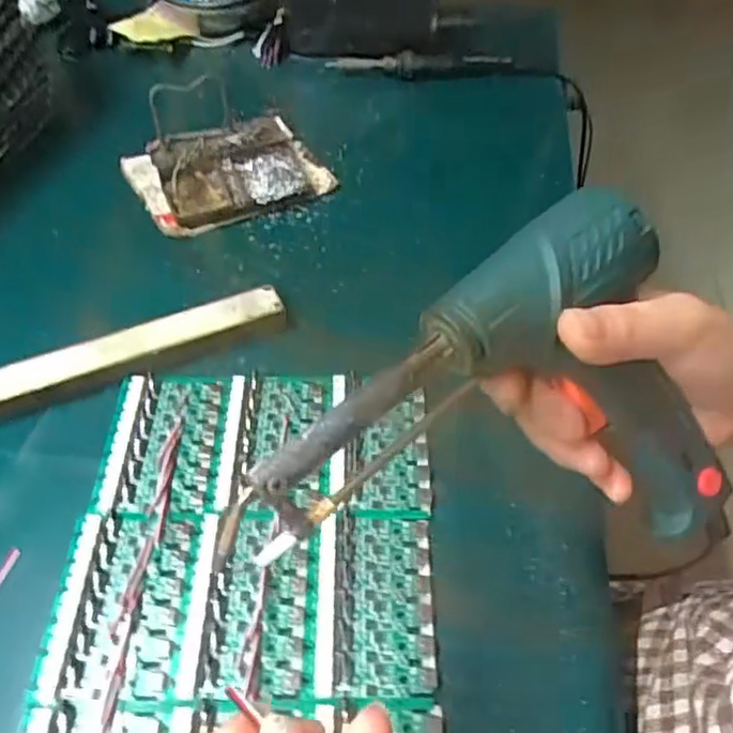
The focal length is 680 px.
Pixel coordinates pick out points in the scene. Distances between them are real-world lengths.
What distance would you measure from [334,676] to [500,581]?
0.325 feet

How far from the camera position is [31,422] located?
0.409m

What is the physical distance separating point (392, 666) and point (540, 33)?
2.200ft

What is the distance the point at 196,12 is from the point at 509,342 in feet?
2.078

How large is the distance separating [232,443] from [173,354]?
8.3 centimetres

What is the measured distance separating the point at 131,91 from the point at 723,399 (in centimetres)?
61.5

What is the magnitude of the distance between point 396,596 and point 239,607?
0.079 metres

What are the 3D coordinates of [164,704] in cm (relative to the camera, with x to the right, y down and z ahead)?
(-9.3, 15.5, 29.5)

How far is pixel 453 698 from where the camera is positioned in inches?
11.80

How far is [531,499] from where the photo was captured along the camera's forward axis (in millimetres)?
373

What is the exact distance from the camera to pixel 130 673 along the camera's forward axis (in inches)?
12.02

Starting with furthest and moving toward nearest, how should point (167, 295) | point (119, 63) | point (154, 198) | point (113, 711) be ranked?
1. point (119, 63)
2. point (154, 198)
3. point (167, 295)
4. point (113, 711)

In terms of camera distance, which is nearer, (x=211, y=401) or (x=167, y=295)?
(x=211, y=401)

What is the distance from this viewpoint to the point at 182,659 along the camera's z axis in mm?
309

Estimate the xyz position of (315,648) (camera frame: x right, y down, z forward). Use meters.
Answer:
(-0.025, 0.136, 0.312)

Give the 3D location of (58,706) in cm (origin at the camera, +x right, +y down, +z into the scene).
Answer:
(-13.9, 15.3, 29.1)

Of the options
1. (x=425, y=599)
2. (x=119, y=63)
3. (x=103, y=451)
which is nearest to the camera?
(x=425, y=599)

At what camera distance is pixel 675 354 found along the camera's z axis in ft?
0.836

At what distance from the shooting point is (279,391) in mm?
425

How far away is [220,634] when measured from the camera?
12.53 inches

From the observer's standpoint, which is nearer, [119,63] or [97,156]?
[97,156]

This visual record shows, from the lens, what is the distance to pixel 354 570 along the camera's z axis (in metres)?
0.341

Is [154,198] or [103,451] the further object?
[154,198]
